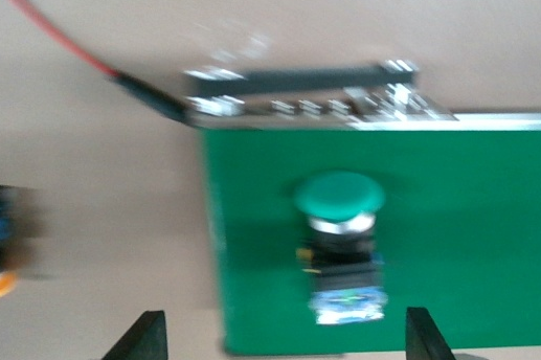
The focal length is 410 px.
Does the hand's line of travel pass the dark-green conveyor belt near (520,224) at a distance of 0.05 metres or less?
No.
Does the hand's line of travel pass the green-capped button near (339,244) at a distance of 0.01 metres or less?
No.
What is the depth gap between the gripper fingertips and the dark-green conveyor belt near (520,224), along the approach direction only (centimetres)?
6.6 centimetres.
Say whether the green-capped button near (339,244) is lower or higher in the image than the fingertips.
Higher.
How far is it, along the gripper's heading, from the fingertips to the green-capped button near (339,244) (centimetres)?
5.8 centimetres.
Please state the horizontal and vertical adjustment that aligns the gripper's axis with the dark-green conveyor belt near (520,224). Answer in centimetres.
Right 12.7 centimetres, up 2.3 centimetres.
